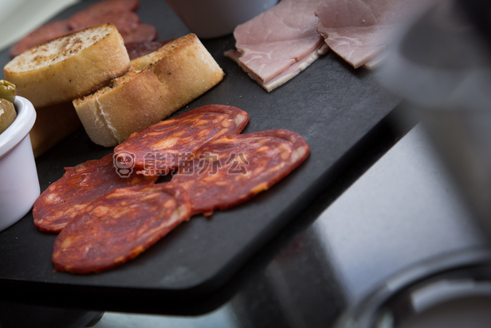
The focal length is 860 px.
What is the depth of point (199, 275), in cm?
35.8
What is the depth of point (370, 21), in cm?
46.5
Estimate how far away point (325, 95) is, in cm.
44.1
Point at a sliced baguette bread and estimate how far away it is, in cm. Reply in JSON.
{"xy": [149, 91], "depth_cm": 48.2}
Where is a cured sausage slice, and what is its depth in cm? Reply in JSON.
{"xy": [119, 227], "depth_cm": 39.1}
